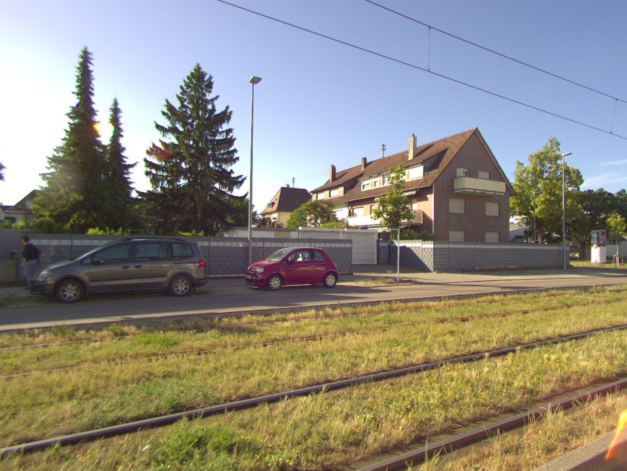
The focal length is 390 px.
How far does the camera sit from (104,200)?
79.9 ft

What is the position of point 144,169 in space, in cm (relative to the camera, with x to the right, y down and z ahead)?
(-1525, -570, 3465)

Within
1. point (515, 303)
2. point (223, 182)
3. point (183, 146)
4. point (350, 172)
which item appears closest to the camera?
point (515, 303)

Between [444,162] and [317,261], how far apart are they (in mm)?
22852

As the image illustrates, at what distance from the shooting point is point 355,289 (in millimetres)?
12909

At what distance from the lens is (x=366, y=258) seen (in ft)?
86.4

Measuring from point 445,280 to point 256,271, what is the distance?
842 centimetres

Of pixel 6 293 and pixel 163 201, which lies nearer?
pixel 6 293

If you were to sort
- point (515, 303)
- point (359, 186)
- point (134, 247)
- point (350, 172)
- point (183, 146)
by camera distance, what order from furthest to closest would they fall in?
point (350, 172) > point (359, 186) > point (183, 146) > point (134, 247) > point (515, 303)

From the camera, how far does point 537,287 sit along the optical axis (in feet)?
44.8

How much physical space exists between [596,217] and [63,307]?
57078 mm

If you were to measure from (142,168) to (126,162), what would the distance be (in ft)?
30.5

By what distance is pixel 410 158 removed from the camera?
36515 millimetres

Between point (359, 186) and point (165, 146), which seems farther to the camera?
point (359, 186)

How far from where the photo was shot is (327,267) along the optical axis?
14854 mm

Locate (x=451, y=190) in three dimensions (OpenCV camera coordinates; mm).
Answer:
(12042, -3816, 33940)

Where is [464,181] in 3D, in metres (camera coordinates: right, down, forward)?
(12.87, -4.38, 33.04)

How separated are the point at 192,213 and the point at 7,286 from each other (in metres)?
22.8

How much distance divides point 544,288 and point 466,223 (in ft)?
73.0

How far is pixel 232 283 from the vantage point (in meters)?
14.1

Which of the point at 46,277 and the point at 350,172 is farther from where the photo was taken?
the point at 350,172

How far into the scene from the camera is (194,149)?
1384 inches

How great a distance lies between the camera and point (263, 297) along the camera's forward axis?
1065 cm
